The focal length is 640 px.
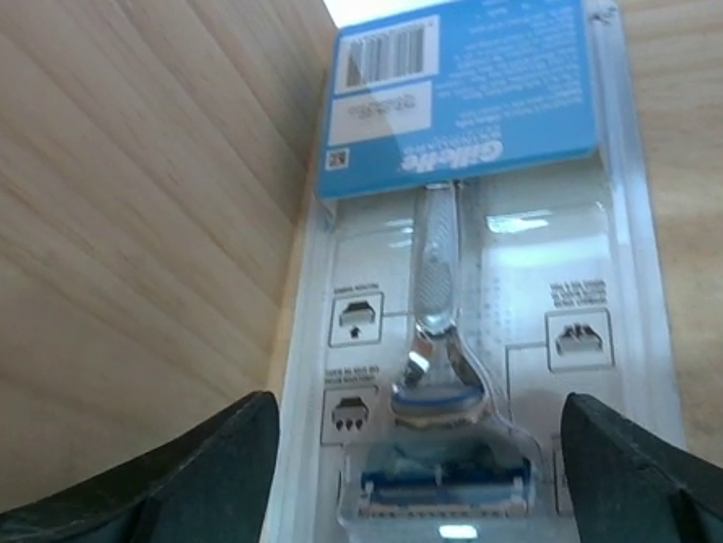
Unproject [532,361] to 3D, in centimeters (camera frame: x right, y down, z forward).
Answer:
(4.4, 2.3, 15.9)

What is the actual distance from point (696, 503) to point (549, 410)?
0.252 feet

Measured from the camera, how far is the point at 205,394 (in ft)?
0.525

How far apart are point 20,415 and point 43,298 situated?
0.83 inches

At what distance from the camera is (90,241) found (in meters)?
0.131

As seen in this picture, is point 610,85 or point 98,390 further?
point 610,85

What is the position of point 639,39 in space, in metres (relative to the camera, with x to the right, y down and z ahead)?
(0.090, -0.075, 0.203)

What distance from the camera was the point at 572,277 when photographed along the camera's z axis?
0.166 metres

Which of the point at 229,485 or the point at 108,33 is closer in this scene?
the point at 229,485

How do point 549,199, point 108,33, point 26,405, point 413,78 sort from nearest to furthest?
point 26,405
point 108,33
point 549,199
point 413,78

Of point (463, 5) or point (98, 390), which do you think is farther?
point (463, 5)

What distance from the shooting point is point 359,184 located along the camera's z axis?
19.1cm

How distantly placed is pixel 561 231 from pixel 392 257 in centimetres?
4.9

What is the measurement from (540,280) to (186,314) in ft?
0.298

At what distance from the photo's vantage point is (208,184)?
17.0 centimetres

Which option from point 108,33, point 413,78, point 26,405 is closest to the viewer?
point 26,405

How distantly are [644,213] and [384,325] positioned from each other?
0.257 ft

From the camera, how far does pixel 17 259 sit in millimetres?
116

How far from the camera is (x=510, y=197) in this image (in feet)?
0.602

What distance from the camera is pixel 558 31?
187 mm

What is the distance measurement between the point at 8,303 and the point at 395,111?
12.2 centimetres

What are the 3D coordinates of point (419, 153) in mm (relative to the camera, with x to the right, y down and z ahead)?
(17, -34, 187)

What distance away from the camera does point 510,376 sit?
158mm
